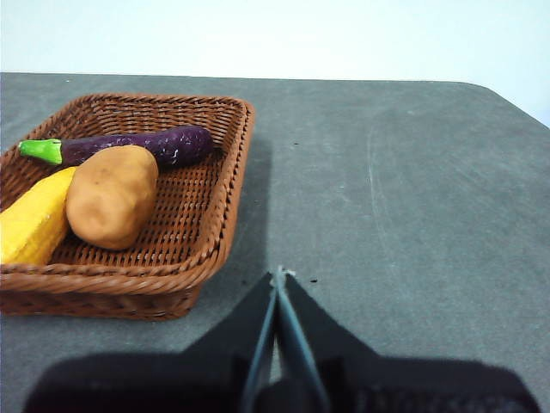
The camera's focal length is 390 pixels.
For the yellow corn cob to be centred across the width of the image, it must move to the right.
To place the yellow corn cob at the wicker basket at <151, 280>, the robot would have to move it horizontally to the right in the image.
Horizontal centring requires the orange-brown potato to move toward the right.
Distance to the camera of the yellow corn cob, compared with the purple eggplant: closer.
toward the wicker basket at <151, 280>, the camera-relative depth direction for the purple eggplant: closer
